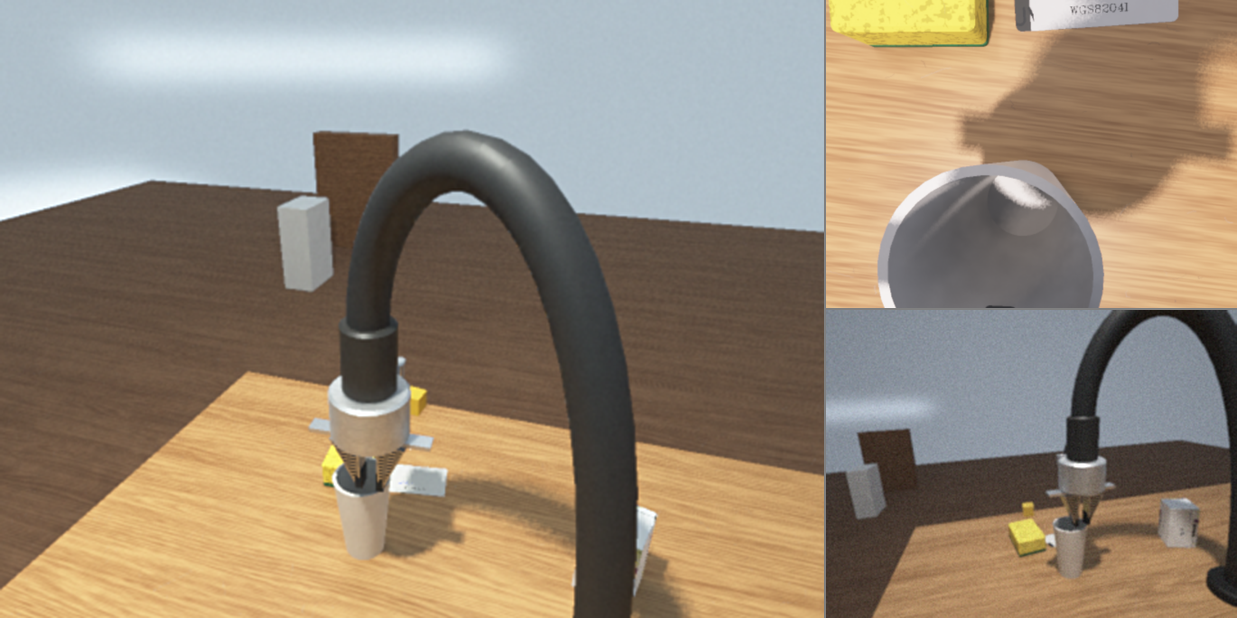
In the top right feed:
Measure the straight-line distance from the cup at (991, 260) to the spot at pixel (1091, 173). No need to be exact. Tell me briefly. Around 7 centimetres, point to point.
Need depth of the spot at pixel (1210, 13) from the camera. No need to be exact. Tell me briefly. Depth: 19 centimetres.
Distance, the spot at pixel (1106, 83) to the spot at pixel (951, 88)? No need to be exact. Answer in a sentence. That's roughly 9 centimetres.
Say which is nearer to the lens: the spot at pixel (1091, 173) or the cup at (991, 260). Answer in a sentence. It's the cup at (991, 260).
Please report the distance between the lens and the spot at pixel (1106, 83). No need to be exact. Answer in a sentence. The camera is 20 centimetres from the spot at pixel (1106, 83).
Judge whether the spot at pixel (1218, 172) lies more than 15 centimetres away from the camera. Yes
Tell me the distance from the camera to the spot at pixel (1121, 10). No need to be exact. Answer in a sentence. The depth is 20 centimetres.
how far between the spot at pixel (1121, 10) and the spot at pixel (1236, 286)
No need to be exact. Tell me briefly. About 17 centimetres apart.
